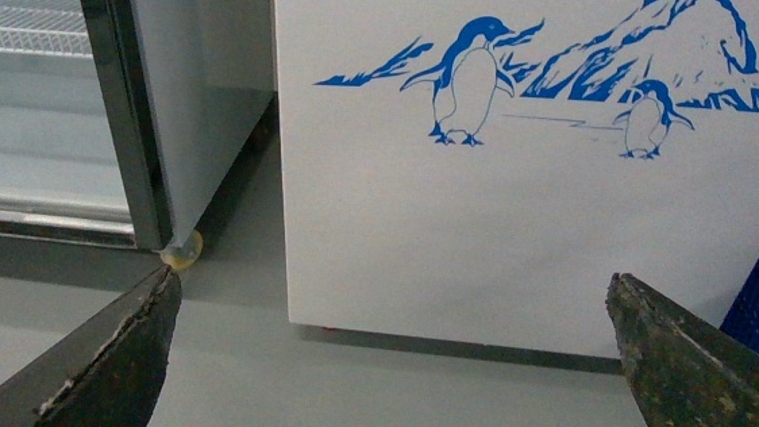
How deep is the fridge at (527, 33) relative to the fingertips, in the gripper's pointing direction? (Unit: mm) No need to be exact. 359 mm
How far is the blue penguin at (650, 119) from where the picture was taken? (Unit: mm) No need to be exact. 460 mm
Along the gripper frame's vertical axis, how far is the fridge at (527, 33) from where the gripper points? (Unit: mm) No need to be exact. 49 mm down
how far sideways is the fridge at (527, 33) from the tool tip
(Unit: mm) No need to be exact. 140 mm right
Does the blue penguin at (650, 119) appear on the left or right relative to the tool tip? Right
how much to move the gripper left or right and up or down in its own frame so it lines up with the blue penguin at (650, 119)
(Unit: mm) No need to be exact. 254 mm right / 119 mm down
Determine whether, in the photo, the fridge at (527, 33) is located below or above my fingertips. Above
